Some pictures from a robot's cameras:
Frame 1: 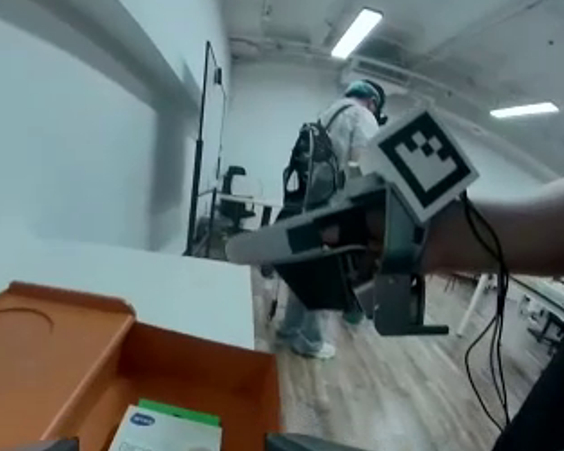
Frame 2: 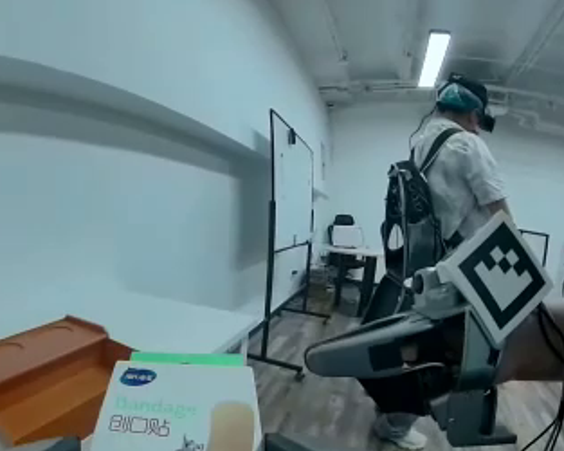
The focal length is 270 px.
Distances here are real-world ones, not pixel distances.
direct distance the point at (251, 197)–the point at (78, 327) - 1954 mm.
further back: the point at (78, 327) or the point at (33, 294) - The point at (33, 294).
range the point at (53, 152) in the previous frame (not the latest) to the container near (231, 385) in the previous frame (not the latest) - 842 mm.
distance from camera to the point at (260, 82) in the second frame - 2216 mm.
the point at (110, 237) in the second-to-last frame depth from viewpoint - 1095 mm.
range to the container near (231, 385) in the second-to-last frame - 221 mm.
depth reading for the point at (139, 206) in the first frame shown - 1446 mm.
